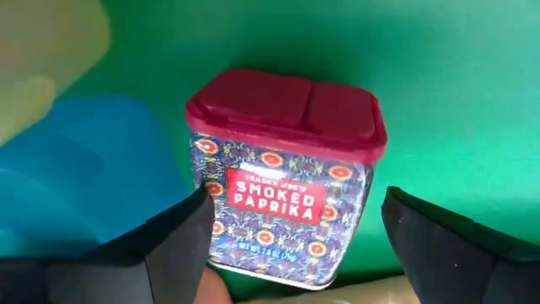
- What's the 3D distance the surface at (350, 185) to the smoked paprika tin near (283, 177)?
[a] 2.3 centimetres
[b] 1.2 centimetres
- [a]
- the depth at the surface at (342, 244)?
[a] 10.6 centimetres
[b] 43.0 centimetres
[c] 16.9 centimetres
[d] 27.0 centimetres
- [a]
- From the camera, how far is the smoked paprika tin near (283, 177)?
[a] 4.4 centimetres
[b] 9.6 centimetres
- [b]
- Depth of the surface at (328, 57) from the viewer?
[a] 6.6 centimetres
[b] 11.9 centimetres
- [b]
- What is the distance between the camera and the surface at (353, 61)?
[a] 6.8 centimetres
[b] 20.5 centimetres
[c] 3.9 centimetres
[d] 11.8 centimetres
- [d]
